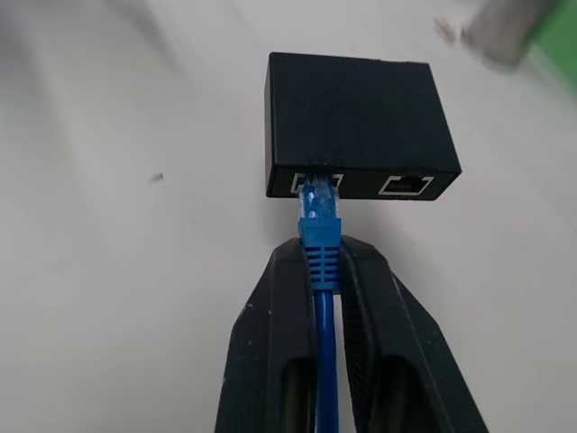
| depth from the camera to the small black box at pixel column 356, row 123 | 0.105 metres |
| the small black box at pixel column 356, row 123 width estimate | 0.058 metres |
